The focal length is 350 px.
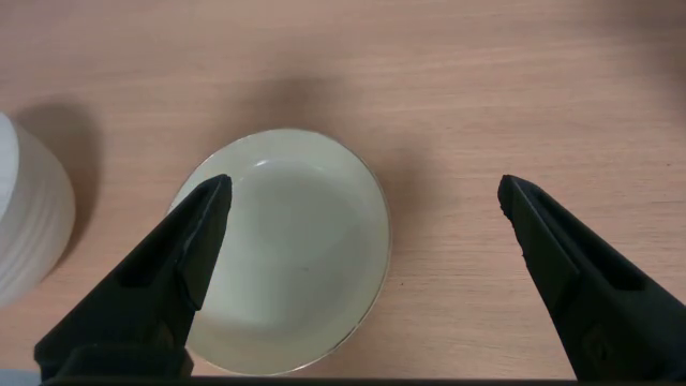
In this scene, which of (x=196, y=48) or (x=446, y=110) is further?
(x=196, y=48)

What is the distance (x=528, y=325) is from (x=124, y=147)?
1.125ft

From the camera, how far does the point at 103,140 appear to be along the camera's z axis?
0.322m

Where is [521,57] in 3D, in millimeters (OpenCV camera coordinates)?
(140, -106, 272)

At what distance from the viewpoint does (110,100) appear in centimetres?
34.8

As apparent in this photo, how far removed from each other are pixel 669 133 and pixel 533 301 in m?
0.146

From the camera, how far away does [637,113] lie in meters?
0.233

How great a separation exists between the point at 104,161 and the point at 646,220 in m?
0.409

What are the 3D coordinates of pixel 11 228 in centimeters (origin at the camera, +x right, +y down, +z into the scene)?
(-19.7, 2.2, 20.4)

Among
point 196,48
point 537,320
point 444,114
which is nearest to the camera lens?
point 537,320

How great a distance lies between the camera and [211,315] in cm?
22.3

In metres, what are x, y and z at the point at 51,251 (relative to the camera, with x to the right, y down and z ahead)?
(-0.192, 0.039, 0.228)

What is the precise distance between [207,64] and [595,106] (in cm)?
33.2

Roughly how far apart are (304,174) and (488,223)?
0.429 feet

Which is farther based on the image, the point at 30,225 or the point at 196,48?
the point at 196,48

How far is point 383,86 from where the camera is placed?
28.5cm

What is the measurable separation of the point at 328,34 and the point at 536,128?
0.199m

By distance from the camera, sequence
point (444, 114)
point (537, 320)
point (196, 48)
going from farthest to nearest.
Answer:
point (196, 48) → point (444, 114) → point (537, 320)

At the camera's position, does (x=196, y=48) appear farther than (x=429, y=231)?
Yes

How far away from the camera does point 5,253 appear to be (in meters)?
0.204

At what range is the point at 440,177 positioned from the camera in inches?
9.43

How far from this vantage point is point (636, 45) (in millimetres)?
257

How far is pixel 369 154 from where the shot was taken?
25.9 cm
